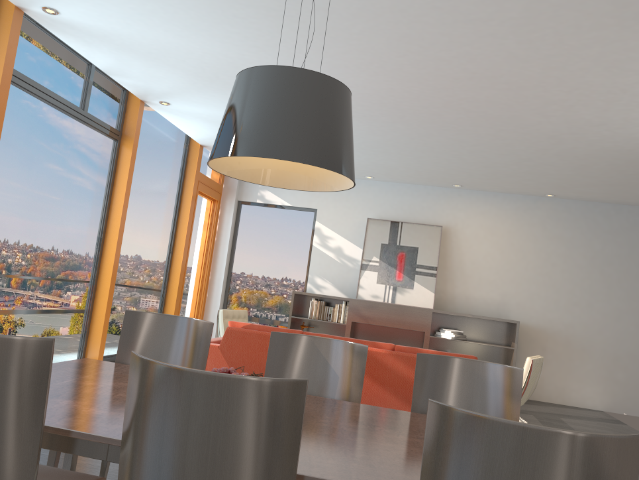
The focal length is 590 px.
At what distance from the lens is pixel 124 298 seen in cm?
746

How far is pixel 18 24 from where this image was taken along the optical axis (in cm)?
477

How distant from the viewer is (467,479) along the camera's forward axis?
1290mm

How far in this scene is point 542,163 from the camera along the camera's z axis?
290 inches

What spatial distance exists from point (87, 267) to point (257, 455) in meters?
5.70

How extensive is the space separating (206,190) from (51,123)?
3739 millimetres

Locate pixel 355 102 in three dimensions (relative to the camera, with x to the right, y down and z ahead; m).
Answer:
(0.36, -1.40, 5.99)

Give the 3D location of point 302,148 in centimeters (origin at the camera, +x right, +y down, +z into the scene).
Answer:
(-6, -31, 199)

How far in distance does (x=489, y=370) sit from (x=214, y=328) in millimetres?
7543

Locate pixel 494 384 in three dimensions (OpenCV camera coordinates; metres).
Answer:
(0.81, 0.66, 2.72)

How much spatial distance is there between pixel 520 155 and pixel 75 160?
16.7ft

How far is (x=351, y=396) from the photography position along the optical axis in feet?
9.04

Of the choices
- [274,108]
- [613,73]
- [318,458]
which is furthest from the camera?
[613,73]

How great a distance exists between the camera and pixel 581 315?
29.7 feet

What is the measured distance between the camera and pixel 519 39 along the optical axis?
419cm

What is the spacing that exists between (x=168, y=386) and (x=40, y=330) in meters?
5.11

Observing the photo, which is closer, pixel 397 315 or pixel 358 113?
pixel 358 113

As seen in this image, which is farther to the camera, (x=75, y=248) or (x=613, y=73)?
(x=75, y=248)

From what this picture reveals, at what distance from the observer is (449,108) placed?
5801 mm

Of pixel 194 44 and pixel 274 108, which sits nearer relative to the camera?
pixel 274 108

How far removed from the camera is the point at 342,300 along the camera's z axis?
9.49m

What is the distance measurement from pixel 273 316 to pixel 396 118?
4.67m

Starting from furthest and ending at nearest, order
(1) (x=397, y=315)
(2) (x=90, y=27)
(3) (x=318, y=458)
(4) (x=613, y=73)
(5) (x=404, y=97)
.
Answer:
(1) (x=397, y=315), (5) (x=404, y=97), (2) (x=90, y=27), (4) (x=613, y=73), (3) (x=318, y=458)
